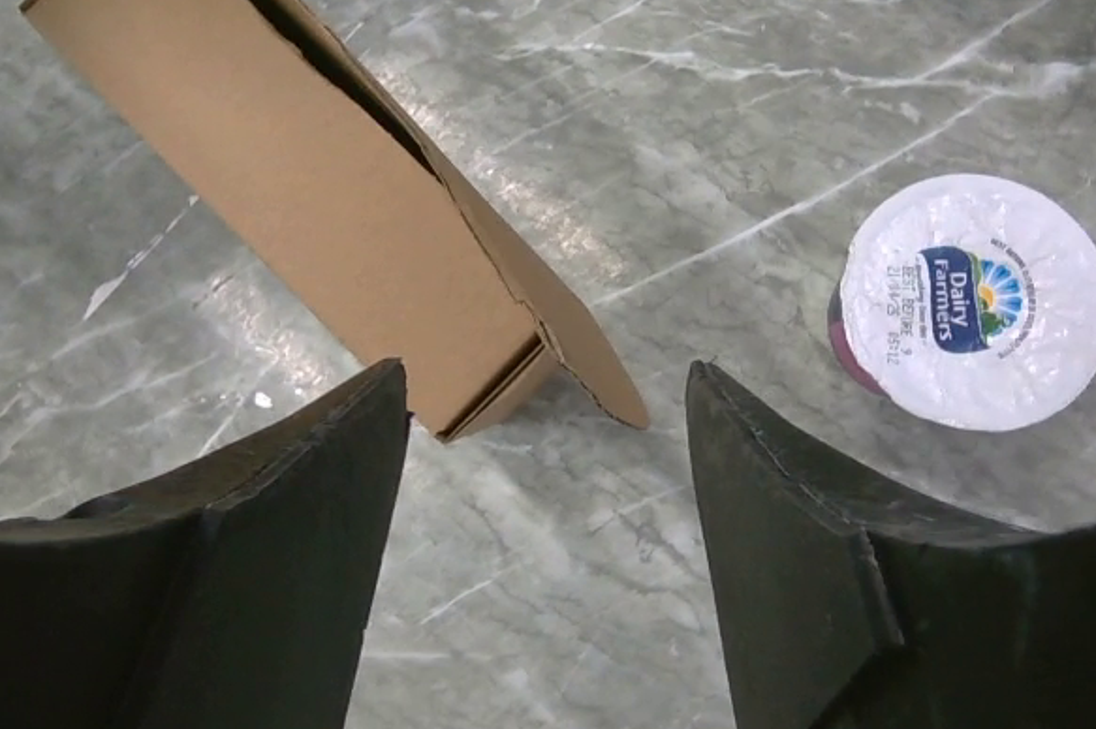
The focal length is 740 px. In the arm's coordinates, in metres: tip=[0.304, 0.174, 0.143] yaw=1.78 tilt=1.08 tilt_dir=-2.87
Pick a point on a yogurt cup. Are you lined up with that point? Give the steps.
Yogurt cup: pixel (972, 310)
Where the gripper would land if lowered straight down: (603, 406)
Error right in the image ≈ 0.111 m
Error up in the image ≈ 0.023 m
Image right, in the arm's axes = (cos(yaw), sin(yaw)) = (cos(1.78), sin(1.78)) = (-0.208, 0.978)
Image up, in the arm's axes = (-sin(yaw), cos(yaw)) = (-0.978, -0.208)
Move = error right × image right + error up × image up = 0.111 × (-0.208, 0.978) + 0.023 × (-0.978, -0.208) = (-0.046, 0.104) m
Target = tip + move = (0.304, 0.174) + (-0.046, 0.104) = (0.258, 0.278) m
Length of the move = √((-0.046)² + 0.104²) = 0.114 m
Lined up (within 0.02 m)? 0.114 ≥ 0.02, so no
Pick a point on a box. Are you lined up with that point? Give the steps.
Box: pixel (166, 8)
Where the gripper would land if lowered straight down: (603, 406)
Error right in the image ≈ -0.115 m
Error up in the image ≈ 0.108 m
Image right, in the arm's axes = (cos(yaw), sin(yaw)) = (cos(1.78), sin(1.78)) = (-0.208, 0.978)
Image up, in the arm's axes = (-sin(yaw), cos(yaw)) = (-0.978, -0.208)
Move = error right × image right + error up × image up = -0.115 × (-0.208, 0.978) + 0.108 × (-0.978, -0.208) = (-0.082, -0.135) m
Target = tip + move = (0.304, 0.174) + (-0.082, -0.135) = (0.222, 0.039) m
Length of the move = √((-0.082)² + (-0.135)²) = 0.158 m
Lined up (within 0.02 m)? 0.158 ≥ 0.02, so no
